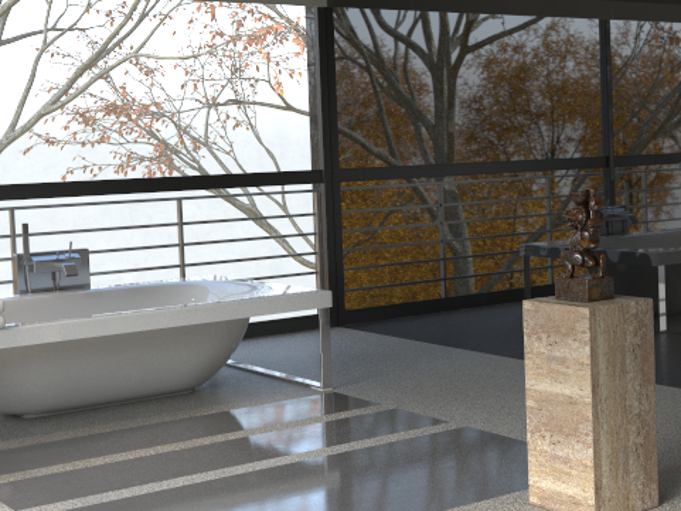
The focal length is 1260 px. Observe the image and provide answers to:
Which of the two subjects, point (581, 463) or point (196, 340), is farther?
point (196, 340)

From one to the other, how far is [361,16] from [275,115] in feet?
7.91

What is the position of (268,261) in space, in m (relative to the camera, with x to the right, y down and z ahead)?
(-0.58, 0.04, 10.37)

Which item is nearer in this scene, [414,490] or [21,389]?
[414,490]

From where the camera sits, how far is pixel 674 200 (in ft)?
19.4

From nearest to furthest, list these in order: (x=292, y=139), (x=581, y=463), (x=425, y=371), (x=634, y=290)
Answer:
(x=581, y=463), (x=634, y=290), (x=425, y=371), (x=292, y=139)

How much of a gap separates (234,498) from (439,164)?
3432 millimetres

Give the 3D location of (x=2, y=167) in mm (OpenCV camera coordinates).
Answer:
(-2309, -611, 8945)

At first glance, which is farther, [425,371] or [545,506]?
[425,371]

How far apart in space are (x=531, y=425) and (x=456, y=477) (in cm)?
55

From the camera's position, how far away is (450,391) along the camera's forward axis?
20.5 feet

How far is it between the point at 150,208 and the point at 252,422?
409 centimetres

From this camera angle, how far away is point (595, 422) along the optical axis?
3945 mm

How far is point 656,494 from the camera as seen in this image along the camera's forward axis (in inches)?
162

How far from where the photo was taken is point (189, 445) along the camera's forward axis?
5433 millimetres

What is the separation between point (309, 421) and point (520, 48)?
7.96 ft

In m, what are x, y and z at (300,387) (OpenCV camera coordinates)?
(-0.20, 0.68, 6.59)

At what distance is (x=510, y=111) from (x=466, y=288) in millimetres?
1127

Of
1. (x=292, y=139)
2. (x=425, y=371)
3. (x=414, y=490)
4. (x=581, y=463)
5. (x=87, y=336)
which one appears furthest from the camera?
(x=292, y=139)

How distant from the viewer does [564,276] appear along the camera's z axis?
13.6 ft

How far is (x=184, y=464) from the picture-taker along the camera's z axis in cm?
510

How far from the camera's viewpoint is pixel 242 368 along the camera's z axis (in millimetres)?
7233

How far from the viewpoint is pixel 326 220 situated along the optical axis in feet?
28.2
